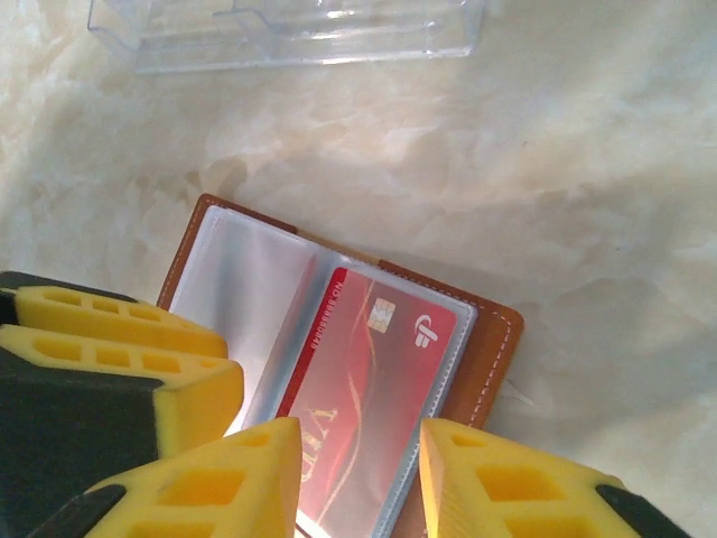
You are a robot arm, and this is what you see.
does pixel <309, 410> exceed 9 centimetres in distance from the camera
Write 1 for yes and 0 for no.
1
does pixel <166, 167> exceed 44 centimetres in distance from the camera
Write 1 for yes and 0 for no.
0
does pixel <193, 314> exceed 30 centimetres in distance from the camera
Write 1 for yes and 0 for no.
0
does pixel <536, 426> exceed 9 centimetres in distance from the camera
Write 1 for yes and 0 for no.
1
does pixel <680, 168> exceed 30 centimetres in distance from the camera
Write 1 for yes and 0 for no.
0
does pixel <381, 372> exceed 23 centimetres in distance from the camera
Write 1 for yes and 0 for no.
0
